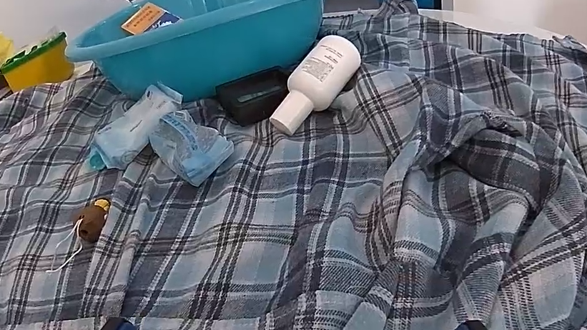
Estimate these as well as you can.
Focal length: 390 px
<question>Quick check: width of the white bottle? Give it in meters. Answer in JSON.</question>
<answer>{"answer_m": 0.038}</answer>
